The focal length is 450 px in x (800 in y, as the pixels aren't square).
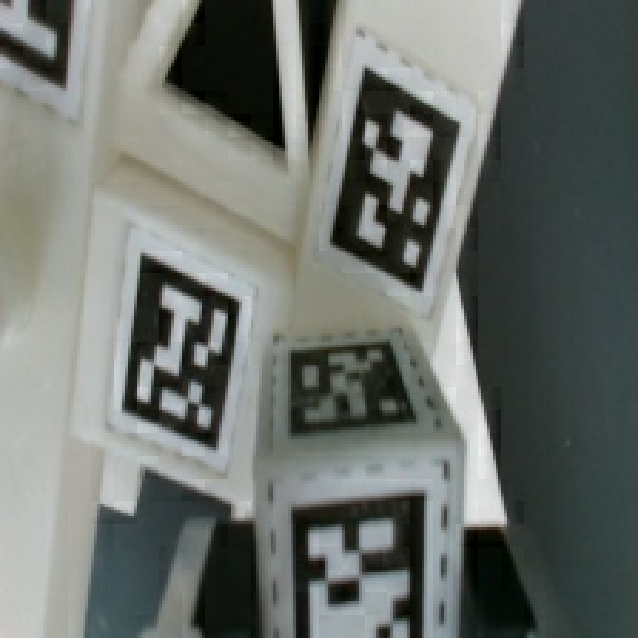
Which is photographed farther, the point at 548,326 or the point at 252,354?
the point at 548,326

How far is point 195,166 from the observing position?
0.320 ft

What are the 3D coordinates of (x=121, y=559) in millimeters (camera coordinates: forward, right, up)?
(210, -94, -64)

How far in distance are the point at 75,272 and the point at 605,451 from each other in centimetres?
22.9

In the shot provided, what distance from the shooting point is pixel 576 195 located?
0.193 meters

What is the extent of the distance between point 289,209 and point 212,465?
3.7 cm

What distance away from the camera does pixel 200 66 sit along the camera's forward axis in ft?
0.565

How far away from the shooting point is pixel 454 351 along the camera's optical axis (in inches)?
6.64

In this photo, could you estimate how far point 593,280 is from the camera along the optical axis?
20.1 cm

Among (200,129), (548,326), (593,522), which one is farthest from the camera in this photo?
(593,522)

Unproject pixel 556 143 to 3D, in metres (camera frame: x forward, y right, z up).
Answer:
(0.189, 0.097, 0.040)

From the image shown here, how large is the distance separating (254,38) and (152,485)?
0.390ft

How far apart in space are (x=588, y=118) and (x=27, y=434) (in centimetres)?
20.5

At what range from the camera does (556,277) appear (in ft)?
0.654

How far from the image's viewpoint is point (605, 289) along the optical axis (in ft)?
0.664

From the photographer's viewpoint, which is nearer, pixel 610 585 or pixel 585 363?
pixel 585 363

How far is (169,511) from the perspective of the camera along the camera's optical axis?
0.207 meters

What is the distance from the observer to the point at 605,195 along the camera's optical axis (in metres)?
0.195

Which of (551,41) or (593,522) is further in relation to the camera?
(593,522)

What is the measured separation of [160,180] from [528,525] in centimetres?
19.8

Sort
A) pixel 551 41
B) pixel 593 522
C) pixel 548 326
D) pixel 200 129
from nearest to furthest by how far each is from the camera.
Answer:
pixel 200 129, pixel 551 41, pixel 548 326, pixel 593 522

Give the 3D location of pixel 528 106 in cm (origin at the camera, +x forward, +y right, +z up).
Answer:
(18.5, 8.4, 4.8)

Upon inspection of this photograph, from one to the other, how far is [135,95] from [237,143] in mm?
22
